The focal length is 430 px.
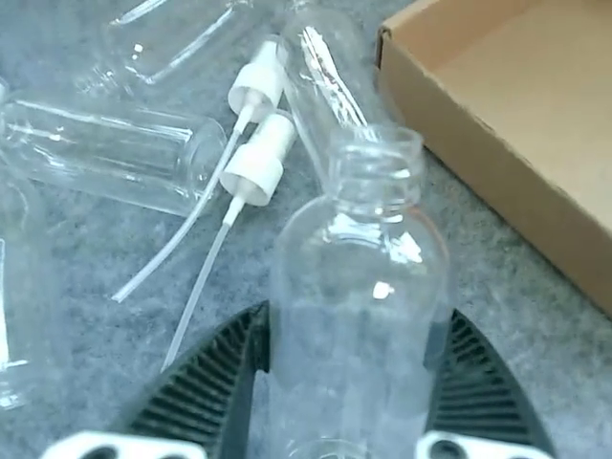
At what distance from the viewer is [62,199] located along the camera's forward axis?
20.3 centimetres

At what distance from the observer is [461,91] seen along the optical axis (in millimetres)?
212

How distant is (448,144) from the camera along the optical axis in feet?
0.596

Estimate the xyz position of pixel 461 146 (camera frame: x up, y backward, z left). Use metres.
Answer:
(0.034, -0.176, -0.058)

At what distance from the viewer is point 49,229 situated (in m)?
0.196

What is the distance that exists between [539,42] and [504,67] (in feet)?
0.085

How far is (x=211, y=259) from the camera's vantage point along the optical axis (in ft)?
0.603

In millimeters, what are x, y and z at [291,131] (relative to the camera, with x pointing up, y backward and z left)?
(46, -201, 13)

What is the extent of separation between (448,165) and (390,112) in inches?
1.56

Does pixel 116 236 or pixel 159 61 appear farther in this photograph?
pixel 159 61

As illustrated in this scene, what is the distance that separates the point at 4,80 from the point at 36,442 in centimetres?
19.5

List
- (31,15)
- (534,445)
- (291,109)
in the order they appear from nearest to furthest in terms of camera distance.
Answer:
(534,445), (291,109), (31,15)

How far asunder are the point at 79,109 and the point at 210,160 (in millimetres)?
82

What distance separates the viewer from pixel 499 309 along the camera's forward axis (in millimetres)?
166

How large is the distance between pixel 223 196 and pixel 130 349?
74 millimetres

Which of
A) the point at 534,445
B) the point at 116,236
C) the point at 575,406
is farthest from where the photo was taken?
the point at 116,236

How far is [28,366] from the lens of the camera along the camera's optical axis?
16.9 cm

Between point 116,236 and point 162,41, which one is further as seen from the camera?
point 162,41

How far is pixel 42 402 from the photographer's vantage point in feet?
0.536

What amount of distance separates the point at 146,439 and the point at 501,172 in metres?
0.146

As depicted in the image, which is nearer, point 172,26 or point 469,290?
point 469,290

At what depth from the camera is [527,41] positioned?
0.733 ft

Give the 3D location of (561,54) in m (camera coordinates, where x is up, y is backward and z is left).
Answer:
(0.088, -0.218, -0.123)
